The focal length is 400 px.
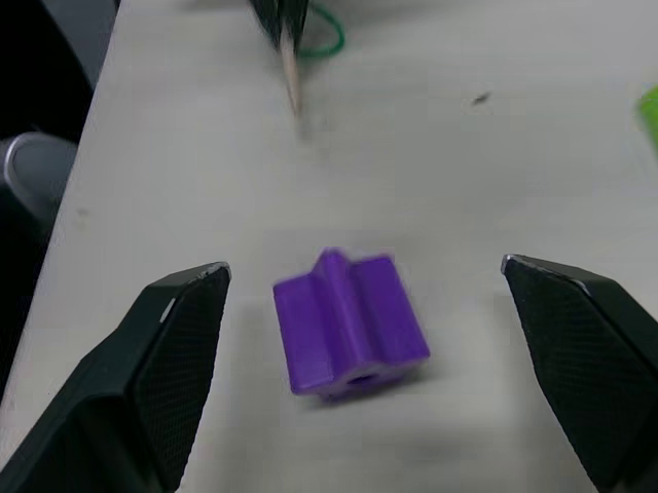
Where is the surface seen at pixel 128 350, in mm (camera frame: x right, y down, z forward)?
(-31, 16, 61)

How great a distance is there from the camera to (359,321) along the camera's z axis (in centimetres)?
9.5

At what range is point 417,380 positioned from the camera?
107mm

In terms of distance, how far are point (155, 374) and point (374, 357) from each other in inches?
1.87

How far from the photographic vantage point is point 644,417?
0.06m

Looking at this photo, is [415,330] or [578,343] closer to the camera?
[578,343]

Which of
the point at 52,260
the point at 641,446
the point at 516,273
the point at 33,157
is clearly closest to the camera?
the point at 641,446

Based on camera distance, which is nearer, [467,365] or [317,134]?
[467,365]

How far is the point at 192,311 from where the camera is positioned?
7.6cm

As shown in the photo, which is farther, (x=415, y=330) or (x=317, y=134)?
(x=317, y=134)

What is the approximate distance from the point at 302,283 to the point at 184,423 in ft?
0.15

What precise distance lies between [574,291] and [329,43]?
0.520 ft

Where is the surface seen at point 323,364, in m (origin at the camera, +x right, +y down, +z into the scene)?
(-0.001, 0.029, 0.096)

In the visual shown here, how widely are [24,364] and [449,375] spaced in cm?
12.1

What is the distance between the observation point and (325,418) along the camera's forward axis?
0.10m

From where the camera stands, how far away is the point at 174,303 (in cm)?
7.1

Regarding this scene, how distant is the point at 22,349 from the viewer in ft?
0.39

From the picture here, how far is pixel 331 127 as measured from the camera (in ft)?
0.53

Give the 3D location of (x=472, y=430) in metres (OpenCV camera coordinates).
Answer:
(0.034, 0.045, 0.096)

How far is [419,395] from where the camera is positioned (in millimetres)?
105

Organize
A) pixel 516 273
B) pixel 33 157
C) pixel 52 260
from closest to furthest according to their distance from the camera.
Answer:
pixel 516 273, pixel 52 260, pixel 33 157

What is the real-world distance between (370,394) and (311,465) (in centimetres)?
2.3

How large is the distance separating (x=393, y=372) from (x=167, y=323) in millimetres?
57
